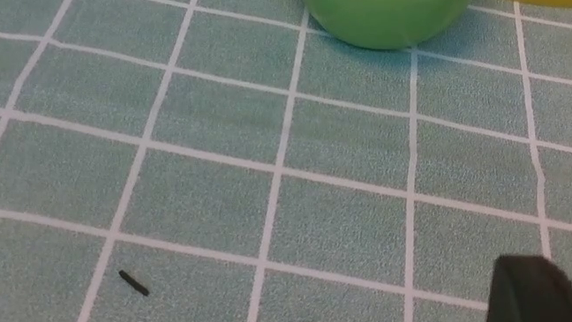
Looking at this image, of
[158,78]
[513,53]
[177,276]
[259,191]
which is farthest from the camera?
[513,53]

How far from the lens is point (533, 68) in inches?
13.20

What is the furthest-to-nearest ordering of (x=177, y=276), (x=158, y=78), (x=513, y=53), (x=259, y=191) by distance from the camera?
(x=513, y=53), (x=158, y=78), (x=259, y=191), (x=177, y=276)

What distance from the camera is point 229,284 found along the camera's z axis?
24.3 cm

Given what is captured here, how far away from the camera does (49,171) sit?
25.9cm

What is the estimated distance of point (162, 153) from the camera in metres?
0.272

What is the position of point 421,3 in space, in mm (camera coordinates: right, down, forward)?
(49, -58, 288)

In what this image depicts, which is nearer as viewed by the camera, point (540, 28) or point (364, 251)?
point (364, 251)

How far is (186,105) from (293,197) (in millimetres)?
54

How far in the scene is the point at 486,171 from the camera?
11.49 inches

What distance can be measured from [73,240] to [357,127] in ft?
0.364

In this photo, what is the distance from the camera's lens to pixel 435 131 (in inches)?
11.85

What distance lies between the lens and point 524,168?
296mm

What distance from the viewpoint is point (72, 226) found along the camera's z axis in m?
0.247

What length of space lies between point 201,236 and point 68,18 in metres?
0.113

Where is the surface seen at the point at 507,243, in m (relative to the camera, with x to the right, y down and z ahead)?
(0.074, 0.028, 0.271)

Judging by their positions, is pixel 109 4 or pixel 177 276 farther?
pixel 109 4

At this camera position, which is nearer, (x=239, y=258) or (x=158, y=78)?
(x=239, y=258)

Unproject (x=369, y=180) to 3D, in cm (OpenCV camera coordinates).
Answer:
(2.9, 0.7, 28.0)

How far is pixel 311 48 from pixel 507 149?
86mm

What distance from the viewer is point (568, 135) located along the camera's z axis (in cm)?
31.2

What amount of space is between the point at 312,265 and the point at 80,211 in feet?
0.245

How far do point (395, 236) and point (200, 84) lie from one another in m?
0.092
